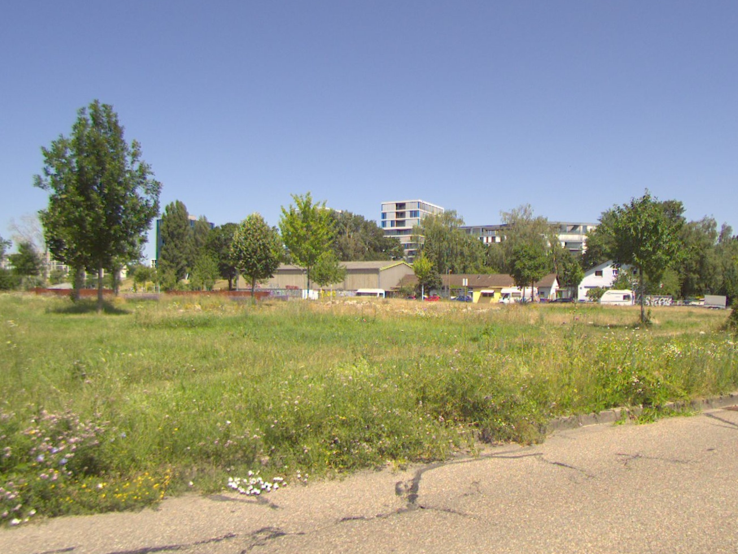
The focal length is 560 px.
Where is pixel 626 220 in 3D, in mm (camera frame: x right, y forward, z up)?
(10116, 21536, 2115)

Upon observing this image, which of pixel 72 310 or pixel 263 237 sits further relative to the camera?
pixel 263 237

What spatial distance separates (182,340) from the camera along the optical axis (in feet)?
41.6

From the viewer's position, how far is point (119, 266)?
51.4 meters

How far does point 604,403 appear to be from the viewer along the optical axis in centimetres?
715

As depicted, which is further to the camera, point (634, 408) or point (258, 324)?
point (258, 324)

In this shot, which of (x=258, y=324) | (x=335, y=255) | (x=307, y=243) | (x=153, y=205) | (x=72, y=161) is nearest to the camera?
(x=258, y=324)

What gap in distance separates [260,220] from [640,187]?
33.6 metres

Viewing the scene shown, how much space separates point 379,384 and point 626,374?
12.5 ft

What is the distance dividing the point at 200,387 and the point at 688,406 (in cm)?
660

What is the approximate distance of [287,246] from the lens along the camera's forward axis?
35.3 m

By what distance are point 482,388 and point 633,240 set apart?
19.2 metres

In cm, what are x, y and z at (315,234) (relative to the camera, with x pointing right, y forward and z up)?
(-312, 3303, 238)

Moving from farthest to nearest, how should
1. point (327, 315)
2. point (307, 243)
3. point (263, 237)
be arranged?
point (263, 237), point (307, 243), point (327, 315)

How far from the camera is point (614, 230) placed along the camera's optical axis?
870 inches

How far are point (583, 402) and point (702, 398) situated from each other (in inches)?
101

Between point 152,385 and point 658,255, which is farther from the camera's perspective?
point 658,255

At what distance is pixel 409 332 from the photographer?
1570cm

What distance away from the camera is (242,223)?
158 feet

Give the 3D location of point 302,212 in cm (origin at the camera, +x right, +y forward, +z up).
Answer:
(-404, 3417, 374)

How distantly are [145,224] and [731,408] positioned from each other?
25673mm

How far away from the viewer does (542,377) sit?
6.88 m

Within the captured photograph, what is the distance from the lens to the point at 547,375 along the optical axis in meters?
7.32
